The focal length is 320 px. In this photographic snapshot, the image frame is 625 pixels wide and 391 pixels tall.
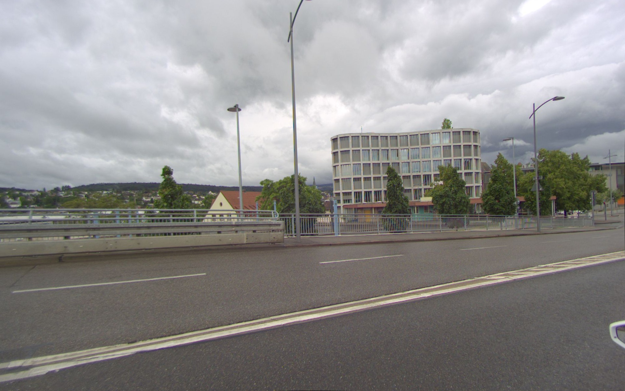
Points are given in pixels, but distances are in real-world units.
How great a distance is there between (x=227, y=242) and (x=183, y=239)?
4.51ft

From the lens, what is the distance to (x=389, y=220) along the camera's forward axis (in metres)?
18.7

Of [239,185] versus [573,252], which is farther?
[239,185]

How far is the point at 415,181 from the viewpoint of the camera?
76946 mm

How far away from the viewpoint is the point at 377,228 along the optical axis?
1681 centimetres

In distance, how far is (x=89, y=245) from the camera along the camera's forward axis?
8641 millimetres

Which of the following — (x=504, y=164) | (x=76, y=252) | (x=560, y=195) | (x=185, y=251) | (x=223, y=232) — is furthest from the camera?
(x=504, y=164)

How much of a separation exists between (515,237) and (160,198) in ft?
53.5

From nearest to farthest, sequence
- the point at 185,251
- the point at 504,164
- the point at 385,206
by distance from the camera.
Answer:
the point at 185,251, the point at 385,206, the point at 504,164

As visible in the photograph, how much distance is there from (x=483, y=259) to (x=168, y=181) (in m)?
11.2

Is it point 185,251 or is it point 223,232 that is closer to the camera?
point 185,251

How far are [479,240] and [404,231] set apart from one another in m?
3.96

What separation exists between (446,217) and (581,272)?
15.6 meters

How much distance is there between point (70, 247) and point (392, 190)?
1497 centimetres

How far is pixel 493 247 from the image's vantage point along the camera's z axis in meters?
11.4

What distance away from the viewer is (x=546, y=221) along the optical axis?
2718 cm

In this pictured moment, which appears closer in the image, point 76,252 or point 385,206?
point 76,252

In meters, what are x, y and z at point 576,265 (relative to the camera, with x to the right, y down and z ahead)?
(6.17, 1.52, 7.56)

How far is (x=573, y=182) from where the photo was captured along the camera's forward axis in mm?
48566

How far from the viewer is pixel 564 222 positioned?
29.3m

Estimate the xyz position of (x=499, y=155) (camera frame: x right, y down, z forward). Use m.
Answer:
(34.61, -7.60, 60.07)

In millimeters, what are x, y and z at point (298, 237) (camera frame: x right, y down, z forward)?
(-648, 1468, 12282)

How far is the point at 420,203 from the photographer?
5180 centimetres
